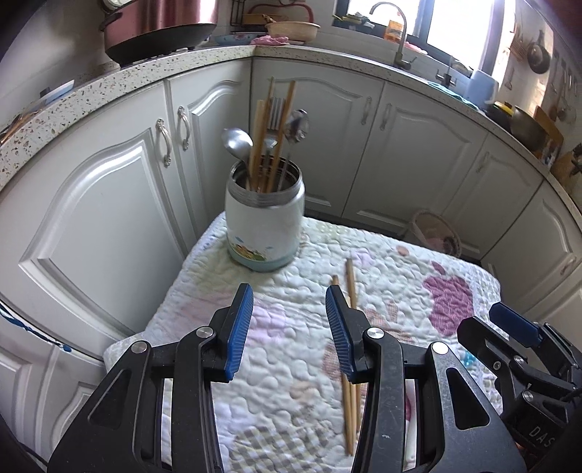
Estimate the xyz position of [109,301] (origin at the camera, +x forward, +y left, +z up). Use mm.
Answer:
(314, 338, -120)

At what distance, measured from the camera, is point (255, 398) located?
0.196 meters

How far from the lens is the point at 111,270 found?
1.030ft

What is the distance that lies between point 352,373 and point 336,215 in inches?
40.27

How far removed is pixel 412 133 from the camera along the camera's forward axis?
2.155ft

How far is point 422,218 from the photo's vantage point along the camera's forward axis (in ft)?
2.817

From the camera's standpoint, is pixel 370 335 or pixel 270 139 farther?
pixel 270 139

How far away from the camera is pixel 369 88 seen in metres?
0.585

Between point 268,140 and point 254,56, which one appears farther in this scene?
point 254,56

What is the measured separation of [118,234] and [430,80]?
4.589ft

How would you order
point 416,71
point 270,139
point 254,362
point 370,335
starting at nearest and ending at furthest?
point 370,335, point 254,362, point 270,139, point 416,71

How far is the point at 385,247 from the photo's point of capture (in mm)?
351

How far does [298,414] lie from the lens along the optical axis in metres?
0.188

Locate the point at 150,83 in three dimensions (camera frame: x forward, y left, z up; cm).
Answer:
(26.4, 23.7, 26.9)

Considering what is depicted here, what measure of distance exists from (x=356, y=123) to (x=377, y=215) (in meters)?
0.452

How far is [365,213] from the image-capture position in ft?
3.260

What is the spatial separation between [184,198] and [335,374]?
1.680 ft

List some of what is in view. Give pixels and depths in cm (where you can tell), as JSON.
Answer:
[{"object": "white utensil jar", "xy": [264, 226], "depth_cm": 24.5}, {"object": "speckled counter", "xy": [108, 87]}]
